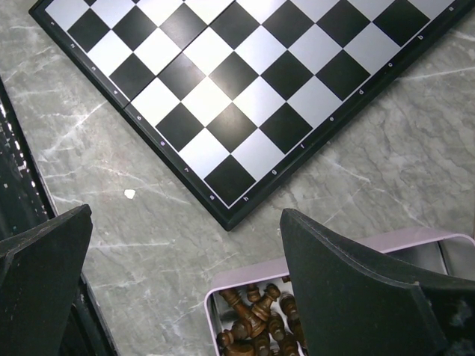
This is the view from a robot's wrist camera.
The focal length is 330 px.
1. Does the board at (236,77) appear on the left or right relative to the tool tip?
right
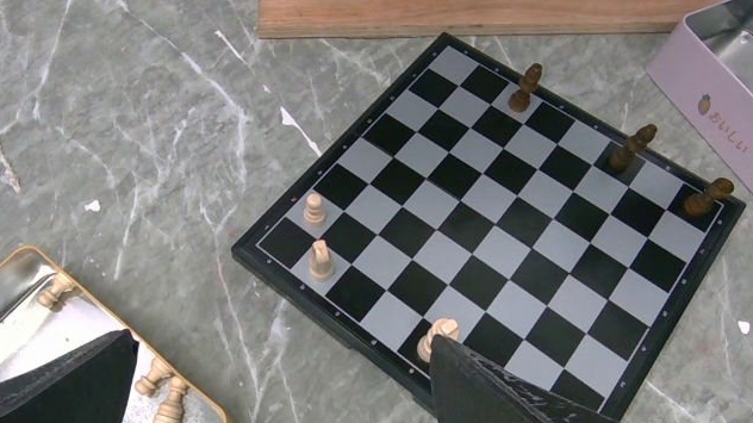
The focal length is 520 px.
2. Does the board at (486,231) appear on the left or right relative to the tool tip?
right
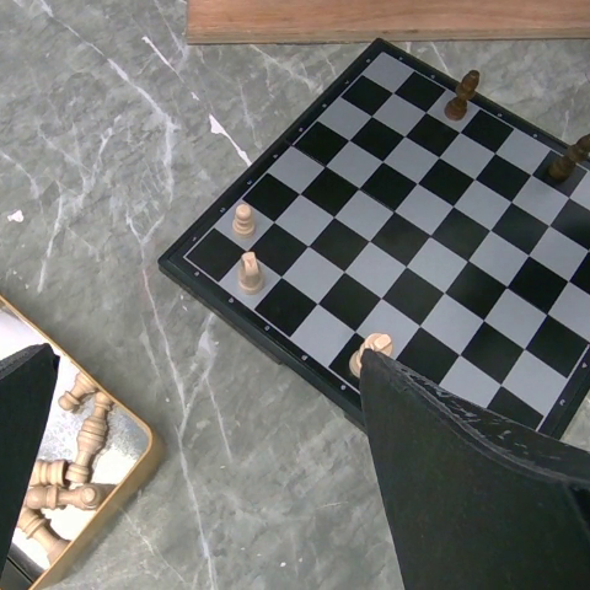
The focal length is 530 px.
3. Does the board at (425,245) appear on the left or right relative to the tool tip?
right
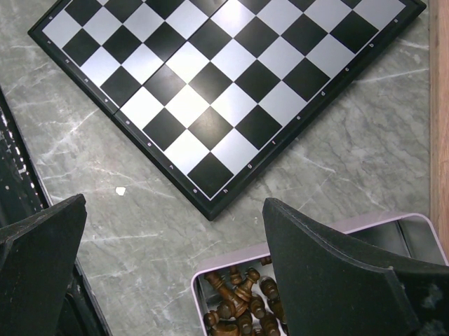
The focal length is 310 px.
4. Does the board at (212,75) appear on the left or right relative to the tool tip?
right
